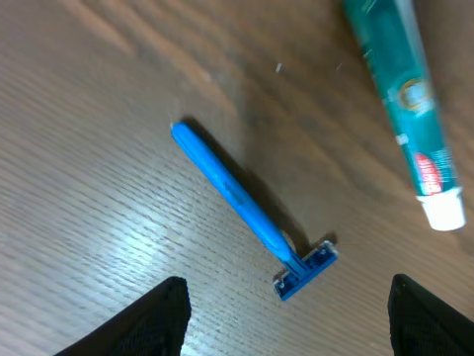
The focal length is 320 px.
Along the gripper's own axes, the teal toothpaste tube is offset from the fingertips by 2.0in to the right, 2.9in up and 4.3in forward.
